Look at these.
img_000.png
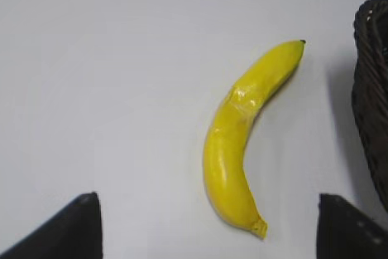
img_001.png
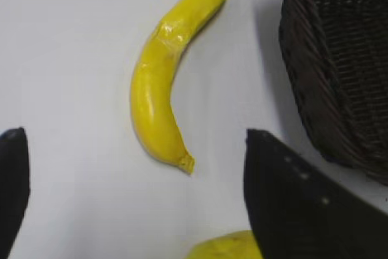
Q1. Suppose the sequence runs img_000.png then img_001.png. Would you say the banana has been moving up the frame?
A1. yes

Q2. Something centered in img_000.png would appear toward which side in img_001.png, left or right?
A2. left

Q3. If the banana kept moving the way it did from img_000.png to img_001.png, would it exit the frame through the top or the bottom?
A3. the top

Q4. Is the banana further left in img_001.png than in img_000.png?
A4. yes

